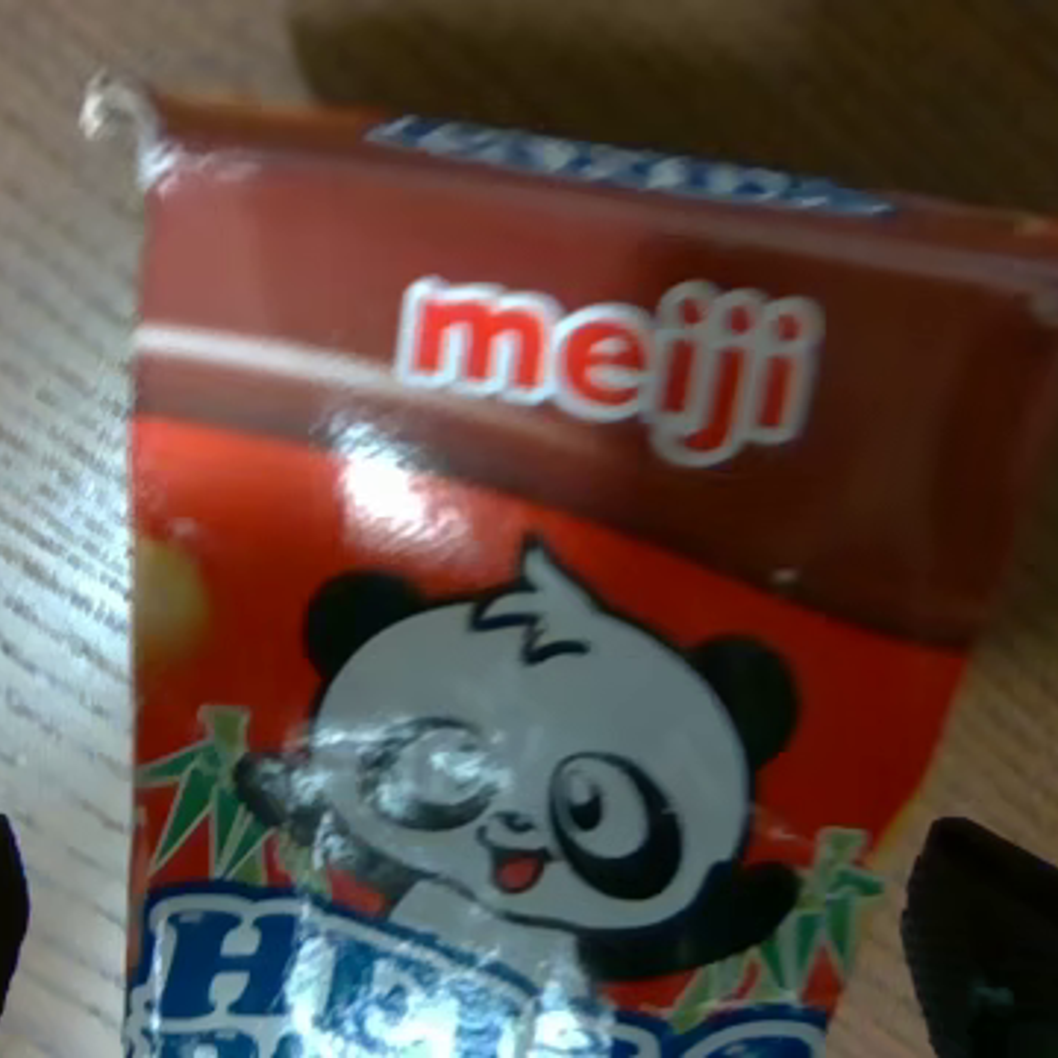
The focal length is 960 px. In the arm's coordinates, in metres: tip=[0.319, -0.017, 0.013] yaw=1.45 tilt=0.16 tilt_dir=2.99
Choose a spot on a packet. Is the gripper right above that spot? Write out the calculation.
Packet: at (598, 407)
Where the gripper would land: (447, 739)
Error right in the image ≈ 0.009 m
Error up in the image ≈ 0.050 m
Image right, in the arm's axes = (cos(yaw), sin(yaw)) = (cos(1.45), sin(1.45)) = (0.121, 0.993)
Image up, in the arm's axes = (-sin(yaw), cos(yaw)) = (-0.993, 0.121)
Move = error right * image right + error up * image up = 0.009 * (0.121, 0.993) + 0.050 * (-0.993, 0.121) = (-0.049, 0.015) m
New position = tip + move = (0.319, -0.017) + (-0.049, 0.015) = (0.270, -0.002) m
Length of the move = sqrt((-0.049)^2 + 0.015^2) = 0.051 m
Lined up (within 0.02 m)? 0.051 >= 0.02, so no
